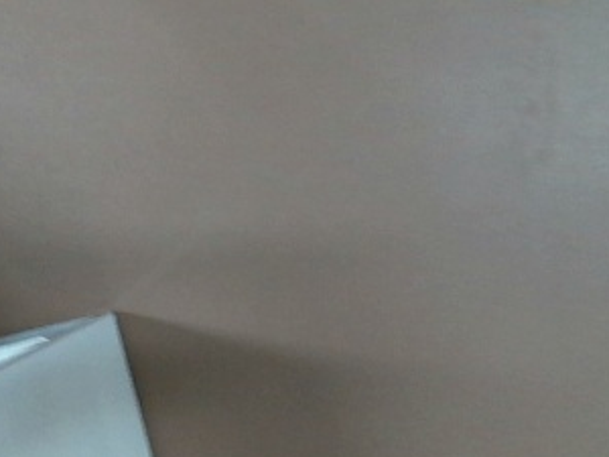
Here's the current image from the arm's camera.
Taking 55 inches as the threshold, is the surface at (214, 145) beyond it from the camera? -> no
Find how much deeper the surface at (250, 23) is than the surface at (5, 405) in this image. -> around 6.3 inches
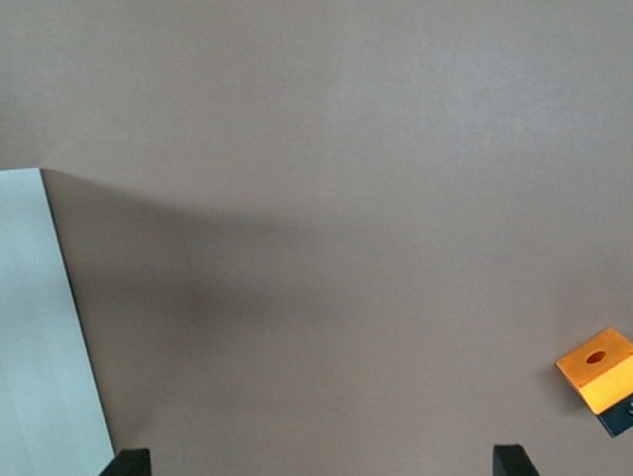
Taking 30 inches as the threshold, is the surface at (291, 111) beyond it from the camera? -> no
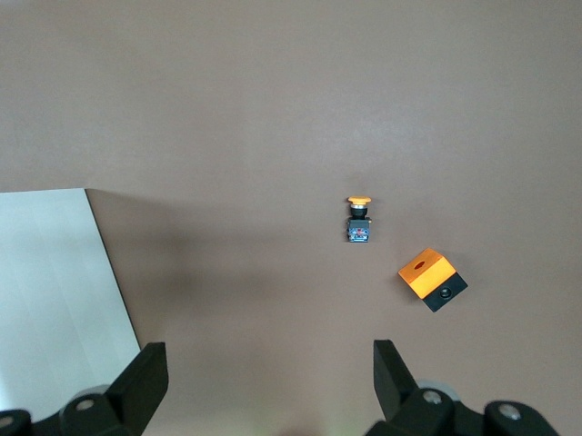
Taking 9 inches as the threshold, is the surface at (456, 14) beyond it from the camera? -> yes
